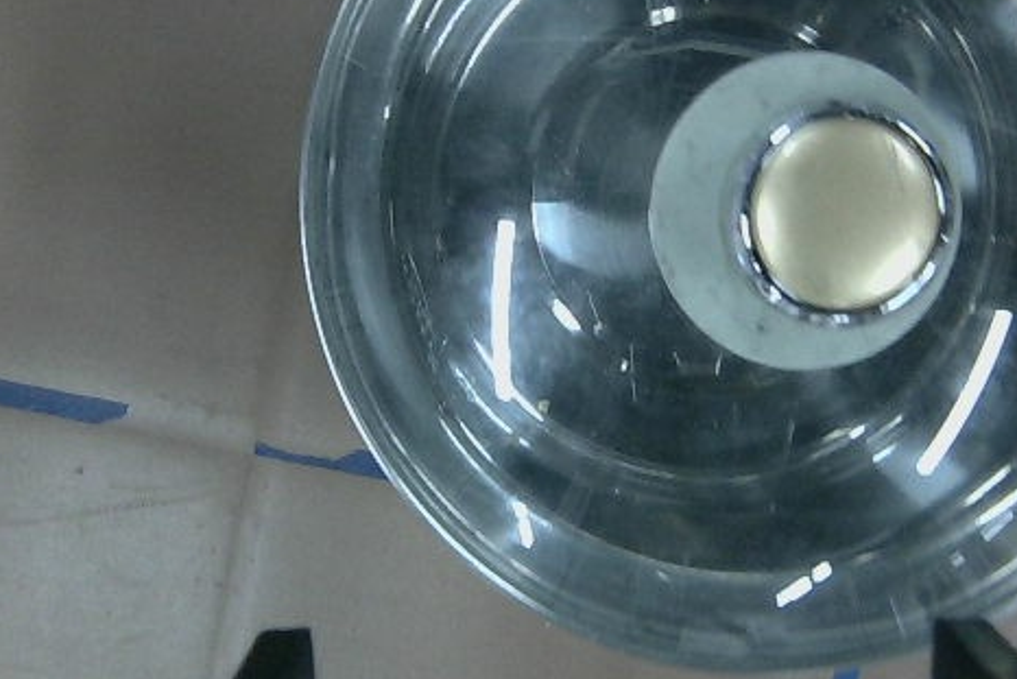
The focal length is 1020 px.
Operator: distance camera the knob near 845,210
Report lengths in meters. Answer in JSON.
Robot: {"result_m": 0.20}
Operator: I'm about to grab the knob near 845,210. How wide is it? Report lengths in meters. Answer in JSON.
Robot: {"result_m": 0.06}
